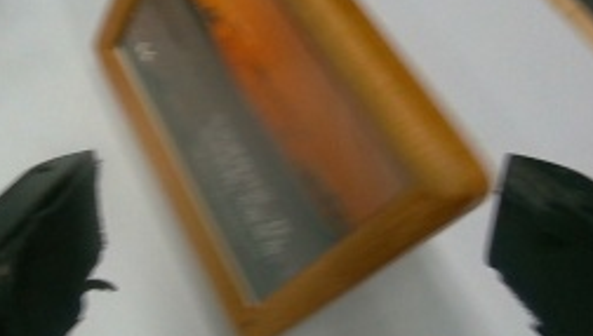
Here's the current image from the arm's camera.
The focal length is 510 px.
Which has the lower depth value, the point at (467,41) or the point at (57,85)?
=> point at (57,85)
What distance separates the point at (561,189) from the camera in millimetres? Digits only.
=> 84
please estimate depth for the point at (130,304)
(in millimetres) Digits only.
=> 212
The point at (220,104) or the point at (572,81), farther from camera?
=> point at (572,81)
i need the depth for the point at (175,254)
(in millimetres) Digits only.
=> 227
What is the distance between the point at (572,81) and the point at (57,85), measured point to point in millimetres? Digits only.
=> 315
